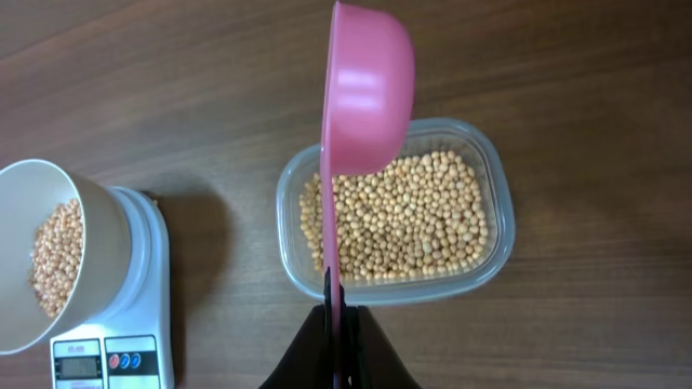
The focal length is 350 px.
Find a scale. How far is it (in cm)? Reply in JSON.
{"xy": [111, 354], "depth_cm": 35.2}
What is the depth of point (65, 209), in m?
0.366
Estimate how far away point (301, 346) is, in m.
0.069
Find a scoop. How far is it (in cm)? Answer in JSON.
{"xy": [371, 77], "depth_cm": 11.8}
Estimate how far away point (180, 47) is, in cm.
42.5
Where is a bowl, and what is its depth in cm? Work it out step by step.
Location: (37, 185)
Edge pixels: (65, 171), (65, 331)
Apparent size = 331 - 171 = 160 px
True size ≈ 14.5 cm
Distance from the camera = focal length × true size / apparent size = 350 × 14.5 / 160 = 31.7 cm
